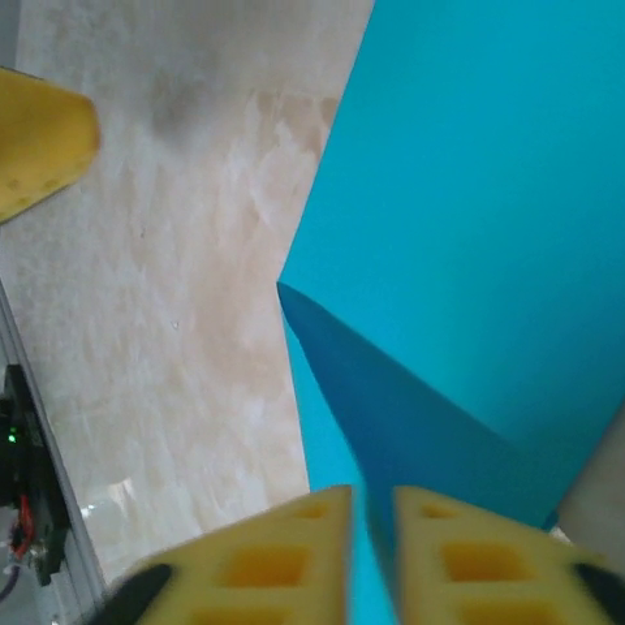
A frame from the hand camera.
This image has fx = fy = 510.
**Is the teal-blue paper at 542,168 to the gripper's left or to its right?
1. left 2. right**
2

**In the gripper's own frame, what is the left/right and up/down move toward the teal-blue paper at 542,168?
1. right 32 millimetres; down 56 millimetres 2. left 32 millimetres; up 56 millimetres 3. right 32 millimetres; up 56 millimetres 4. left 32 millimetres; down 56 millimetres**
3

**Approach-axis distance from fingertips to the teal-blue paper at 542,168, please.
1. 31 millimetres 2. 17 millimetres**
1

